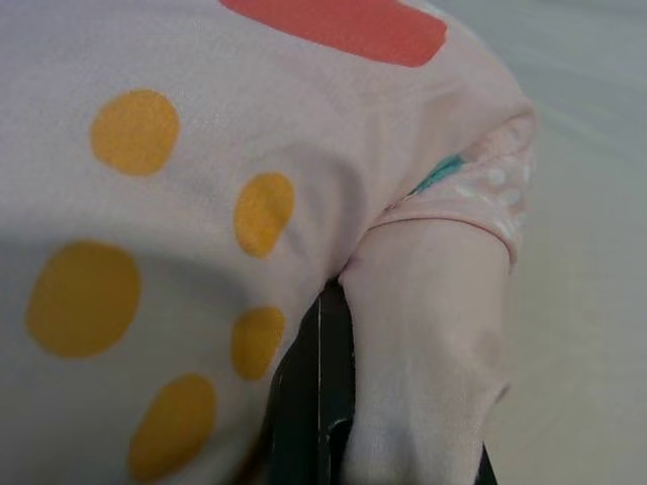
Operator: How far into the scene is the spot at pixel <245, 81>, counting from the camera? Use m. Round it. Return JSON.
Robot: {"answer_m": 0.07}
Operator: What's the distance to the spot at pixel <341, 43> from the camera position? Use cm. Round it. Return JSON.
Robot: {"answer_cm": 8}
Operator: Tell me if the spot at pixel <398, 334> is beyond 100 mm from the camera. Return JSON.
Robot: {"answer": false}
